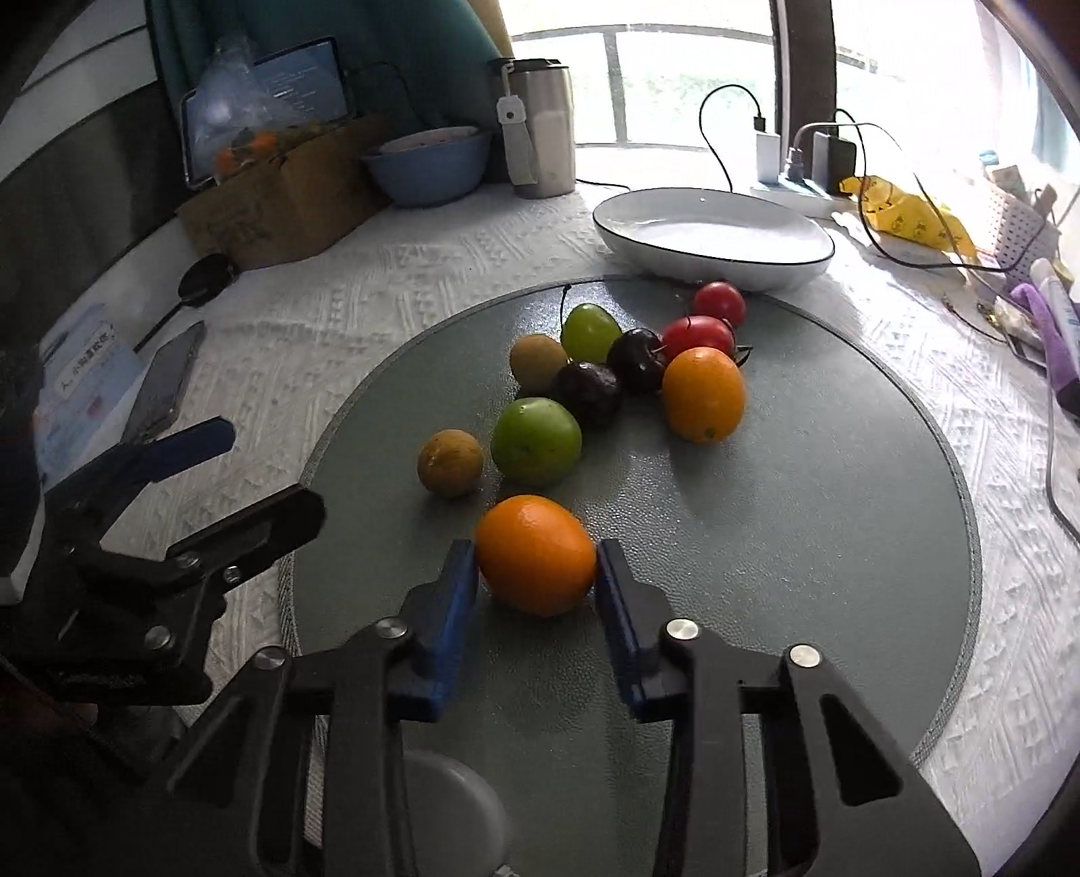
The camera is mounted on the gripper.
**Question:** Before I do anything, I need to know how wide the small yellow fruit at [451, 458] is. I need it in centimeters. Just the number.
**Answer:** 2.4

**Question:** distance camera the white plate at [695, 235]
I need it in centimeters. Just the number.
**Answer:** 28.0

**Question:** I'm wondering how far the small yellow fruit at [451, 458] is from the white plate at [695, 235]. I need it in centimeters. Just the number.
**Answer:** 26.6

